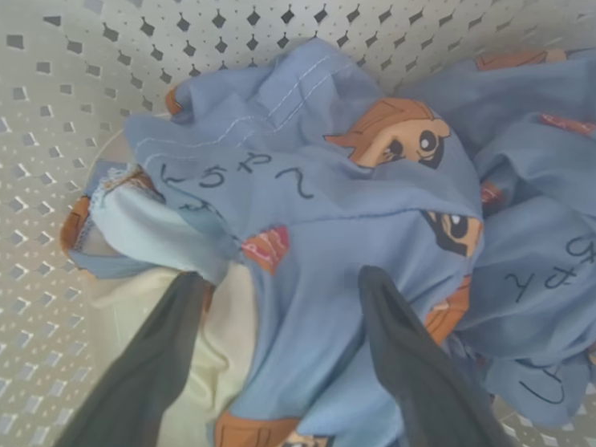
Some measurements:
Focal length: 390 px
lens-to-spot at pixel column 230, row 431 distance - 0.113 m
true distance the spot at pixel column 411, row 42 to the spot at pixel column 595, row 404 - 0.200 m
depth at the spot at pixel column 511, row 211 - 0.148 m
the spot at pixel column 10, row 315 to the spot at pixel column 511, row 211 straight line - 0.177 m
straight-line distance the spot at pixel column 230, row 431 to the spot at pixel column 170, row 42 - 0.139 m
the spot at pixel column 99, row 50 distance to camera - 0.137 m
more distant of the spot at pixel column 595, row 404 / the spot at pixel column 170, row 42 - The spot at pixel column 595, row 404
